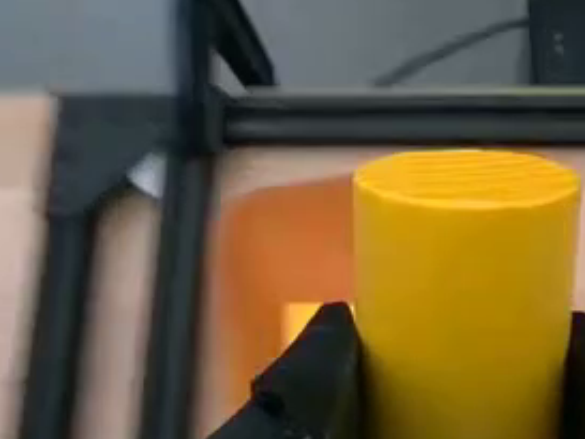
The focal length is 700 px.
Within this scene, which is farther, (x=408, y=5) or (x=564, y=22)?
(x=408, y=5)

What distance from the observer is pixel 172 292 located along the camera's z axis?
31.4cm

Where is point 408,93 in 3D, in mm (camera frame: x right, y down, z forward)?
(53, -58, 315)

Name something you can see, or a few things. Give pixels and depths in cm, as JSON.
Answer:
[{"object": "yellow block", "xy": [466, 377], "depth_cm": 8.0}]

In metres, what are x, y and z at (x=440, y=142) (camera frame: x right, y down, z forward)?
(0.067, -0.035, 0.309)

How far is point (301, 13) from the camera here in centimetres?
133.2

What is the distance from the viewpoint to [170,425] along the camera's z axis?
0.30 metres

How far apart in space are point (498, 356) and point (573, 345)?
0.056 feet

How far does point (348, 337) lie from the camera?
9.5 centimetres

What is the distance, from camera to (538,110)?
300 mm

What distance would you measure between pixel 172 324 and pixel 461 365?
0.796 feet

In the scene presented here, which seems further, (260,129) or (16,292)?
(16,292)

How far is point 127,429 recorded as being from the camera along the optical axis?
322 mm

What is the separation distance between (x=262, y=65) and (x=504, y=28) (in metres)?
0.94

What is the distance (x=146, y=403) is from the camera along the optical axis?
0.998 feet

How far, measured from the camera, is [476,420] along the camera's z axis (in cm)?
8.1

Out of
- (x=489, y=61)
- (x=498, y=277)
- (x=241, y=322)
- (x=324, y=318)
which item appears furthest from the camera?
(x=489, y=61)

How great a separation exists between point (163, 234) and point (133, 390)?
73 mm
